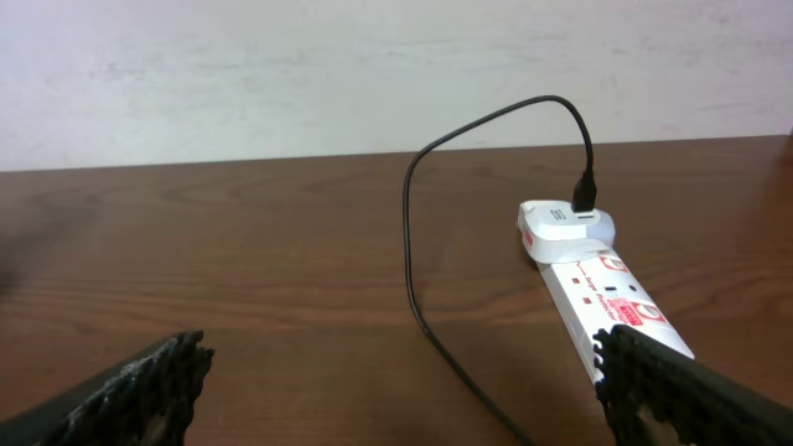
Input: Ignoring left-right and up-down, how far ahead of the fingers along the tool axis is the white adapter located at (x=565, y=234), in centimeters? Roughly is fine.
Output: Approximately 22 centimeters.
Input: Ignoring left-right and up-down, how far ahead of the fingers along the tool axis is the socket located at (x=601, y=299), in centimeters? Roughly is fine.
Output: Approximately 18 centimeters.
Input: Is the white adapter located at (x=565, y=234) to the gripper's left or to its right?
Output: Right, as far as I can tell.
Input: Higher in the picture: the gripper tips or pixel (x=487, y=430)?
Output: In the picture, the gripper tips appear higher than pixel (x=487, y=430).
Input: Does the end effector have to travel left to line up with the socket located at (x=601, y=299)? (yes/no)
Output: No
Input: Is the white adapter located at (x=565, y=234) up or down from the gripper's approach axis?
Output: The gripper should go down.
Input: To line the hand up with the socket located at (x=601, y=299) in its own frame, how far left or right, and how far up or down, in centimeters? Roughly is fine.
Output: Shift 15 centimeters right and 11 centimeters down.
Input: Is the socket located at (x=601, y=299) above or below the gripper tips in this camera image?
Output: The socket located at (x=601, y=299) appears above the gripper tips in the camera image.
